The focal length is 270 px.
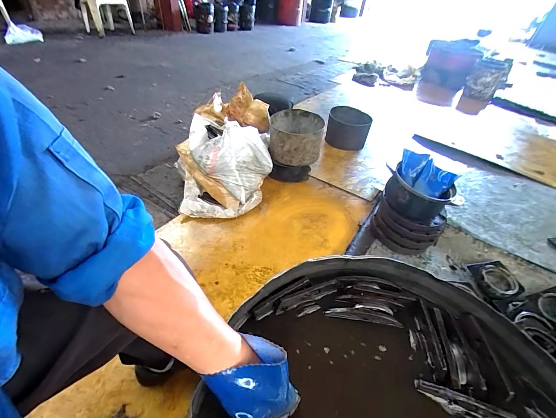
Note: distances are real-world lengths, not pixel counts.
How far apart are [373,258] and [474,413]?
0.281 metres

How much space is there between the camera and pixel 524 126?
2.143 metres

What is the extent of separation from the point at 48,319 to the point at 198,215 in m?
0.863

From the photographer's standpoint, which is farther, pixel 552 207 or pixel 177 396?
pixel 552 207

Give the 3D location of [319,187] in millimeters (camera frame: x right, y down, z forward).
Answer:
(231, -118, 1502)

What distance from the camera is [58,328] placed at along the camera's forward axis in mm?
360

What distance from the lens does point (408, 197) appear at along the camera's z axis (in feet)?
3.228

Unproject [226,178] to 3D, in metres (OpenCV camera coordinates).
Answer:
(-0.240, -0.142, 1.258)

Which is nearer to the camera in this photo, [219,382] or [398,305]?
[219,382]

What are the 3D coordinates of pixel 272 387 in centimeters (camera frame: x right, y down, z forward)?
(-0.7, 24.3, 37.1)

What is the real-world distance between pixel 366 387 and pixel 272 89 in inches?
103.77

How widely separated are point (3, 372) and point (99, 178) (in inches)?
6.99

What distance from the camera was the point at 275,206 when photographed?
4.410 feet

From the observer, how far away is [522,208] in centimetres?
142.3

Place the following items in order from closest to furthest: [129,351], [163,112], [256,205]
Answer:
[129,351], [256,205], [163,112]

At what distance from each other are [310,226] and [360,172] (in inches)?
22.25

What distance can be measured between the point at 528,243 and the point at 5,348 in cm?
168.0

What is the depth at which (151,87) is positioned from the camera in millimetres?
2154

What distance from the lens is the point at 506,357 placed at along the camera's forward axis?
490 mm

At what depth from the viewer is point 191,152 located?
1.227m

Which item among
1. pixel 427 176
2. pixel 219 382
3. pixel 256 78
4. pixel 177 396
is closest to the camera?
pixel 219 382

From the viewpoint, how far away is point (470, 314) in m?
0.525

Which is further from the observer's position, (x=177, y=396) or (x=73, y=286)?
(x=177, y=396)
